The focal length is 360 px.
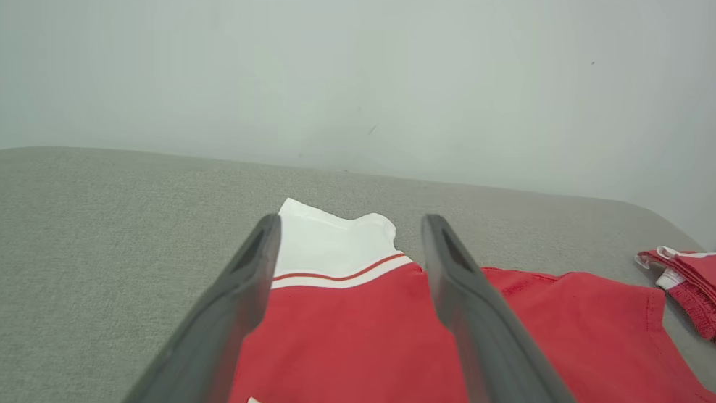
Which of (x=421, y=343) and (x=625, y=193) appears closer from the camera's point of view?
(x=421, y=343)

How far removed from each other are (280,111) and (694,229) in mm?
1178

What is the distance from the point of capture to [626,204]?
0.673m

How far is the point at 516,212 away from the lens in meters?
0.488

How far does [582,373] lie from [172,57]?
0.603 metres

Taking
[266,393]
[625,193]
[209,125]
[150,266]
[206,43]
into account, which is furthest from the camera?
[625,193]

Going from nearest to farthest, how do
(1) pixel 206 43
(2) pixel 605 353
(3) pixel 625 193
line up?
1. (2) pixel 605 353
2. (1) pixel 206 43
3. (3) pixel 625 193

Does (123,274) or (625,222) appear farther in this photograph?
(625,222)

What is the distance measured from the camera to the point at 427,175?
2.311 ft

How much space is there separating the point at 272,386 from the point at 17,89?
0.586 metres

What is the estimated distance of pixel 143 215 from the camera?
313mm

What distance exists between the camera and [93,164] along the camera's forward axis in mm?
367

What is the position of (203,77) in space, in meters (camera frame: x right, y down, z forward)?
(-0.235, -0.189, 0.518)

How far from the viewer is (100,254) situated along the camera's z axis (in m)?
0.269

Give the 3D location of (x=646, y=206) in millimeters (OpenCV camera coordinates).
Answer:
(721, 14, 890)

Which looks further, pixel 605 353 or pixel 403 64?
pixel 403 64

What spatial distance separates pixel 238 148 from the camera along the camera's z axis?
0.595 m

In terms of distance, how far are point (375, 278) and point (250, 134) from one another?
1.284 ft

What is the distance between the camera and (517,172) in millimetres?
743

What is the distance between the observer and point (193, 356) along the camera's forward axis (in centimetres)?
6.3

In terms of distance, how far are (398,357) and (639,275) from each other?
1.173ft

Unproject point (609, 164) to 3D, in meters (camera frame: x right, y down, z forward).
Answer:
(0.553, -0.081, 0.783)

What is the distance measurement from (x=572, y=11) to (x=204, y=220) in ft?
2.128
